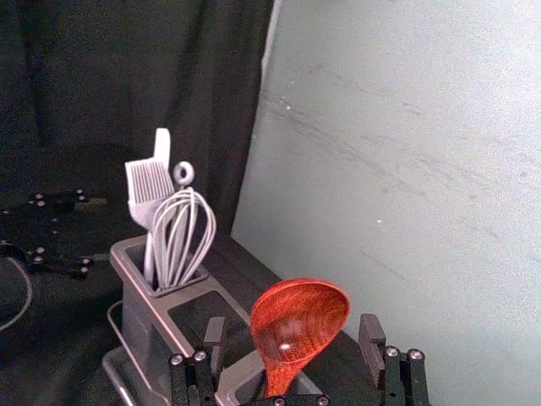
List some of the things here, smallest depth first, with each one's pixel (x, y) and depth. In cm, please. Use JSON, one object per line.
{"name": "red wooden spoon", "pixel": [293, 320], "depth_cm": 21.6}
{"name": "gray utensil holder", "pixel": [155, 326], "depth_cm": 24.1}
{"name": "white utensil handle", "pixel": [162, 142], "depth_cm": 27.4}

